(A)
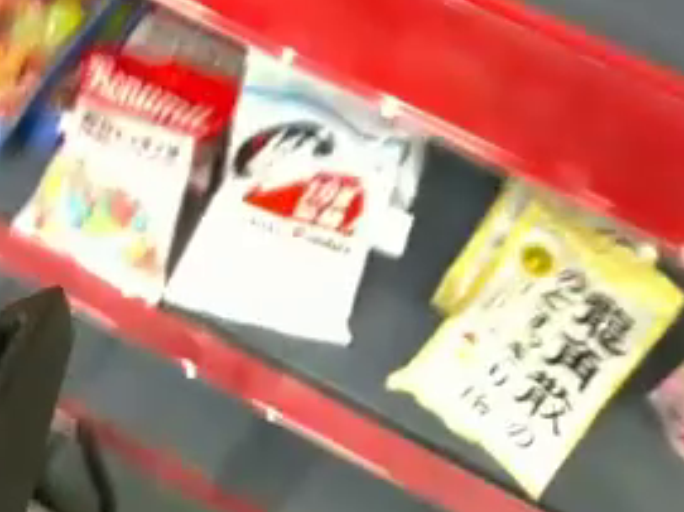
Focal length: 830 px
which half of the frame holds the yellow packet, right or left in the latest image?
right

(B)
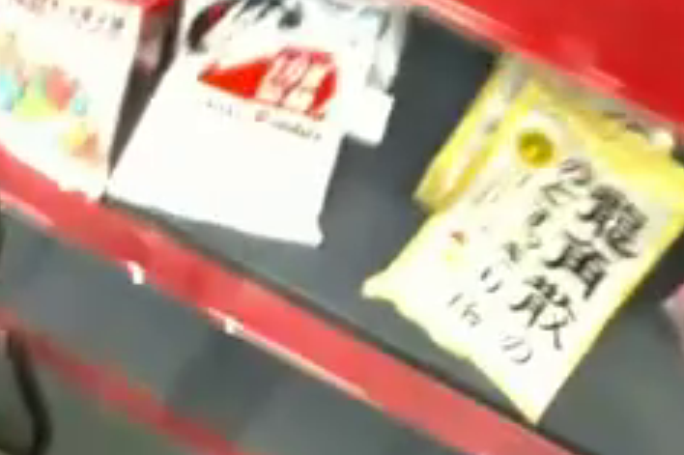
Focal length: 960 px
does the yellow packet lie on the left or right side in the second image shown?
right

